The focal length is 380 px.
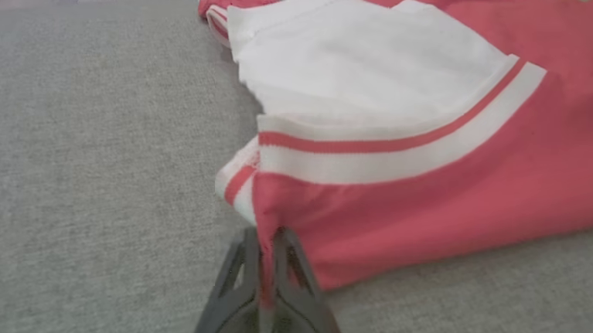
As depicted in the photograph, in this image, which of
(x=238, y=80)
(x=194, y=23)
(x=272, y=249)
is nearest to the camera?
(x=272, y=249)

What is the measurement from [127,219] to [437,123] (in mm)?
115

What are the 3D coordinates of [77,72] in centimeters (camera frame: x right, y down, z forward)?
(-10.5, -4.6, 17.7)

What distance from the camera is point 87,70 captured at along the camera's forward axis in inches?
7.05

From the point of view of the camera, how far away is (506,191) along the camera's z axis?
0.140 m

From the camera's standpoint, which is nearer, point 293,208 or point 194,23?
point 293,208

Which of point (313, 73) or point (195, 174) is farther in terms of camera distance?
point (313, 73)

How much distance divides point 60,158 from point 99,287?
60 millimetres

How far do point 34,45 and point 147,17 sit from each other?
68mm

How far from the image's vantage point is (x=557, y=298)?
11.9cm

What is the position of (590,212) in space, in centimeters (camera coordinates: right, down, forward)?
(10.6, 1.7, 14.1)

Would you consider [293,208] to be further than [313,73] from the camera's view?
No

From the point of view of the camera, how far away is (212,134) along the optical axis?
15.2 centimetres

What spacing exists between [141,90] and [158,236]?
8.5cm

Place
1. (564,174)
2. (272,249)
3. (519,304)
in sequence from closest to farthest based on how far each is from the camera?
(272,249)
(519,304)
(564,174)

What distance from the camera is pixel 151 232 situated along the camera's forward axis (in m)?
0.114

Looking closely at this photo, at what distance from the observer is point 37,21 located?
8.76 inches

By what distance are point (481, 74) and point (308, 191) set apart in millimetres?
112

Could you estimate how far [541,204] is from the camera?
137 millimetres

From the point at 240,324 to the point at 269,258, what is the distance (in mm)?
24

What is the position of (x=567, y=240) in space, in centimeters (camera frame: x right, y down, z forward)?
(9.6, 2.6, 13.7)

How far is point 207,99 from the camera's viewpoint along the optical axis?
170 mm

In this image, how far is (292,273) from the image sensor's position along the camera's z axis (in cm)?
8.6
